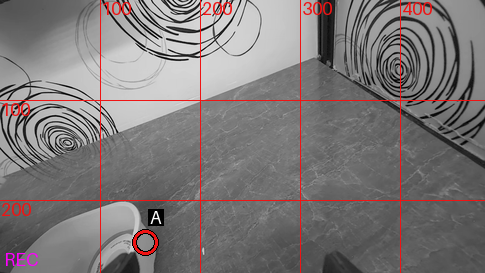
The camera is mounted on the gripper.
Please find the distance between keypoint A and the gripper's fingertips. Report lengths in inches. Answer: 7.4
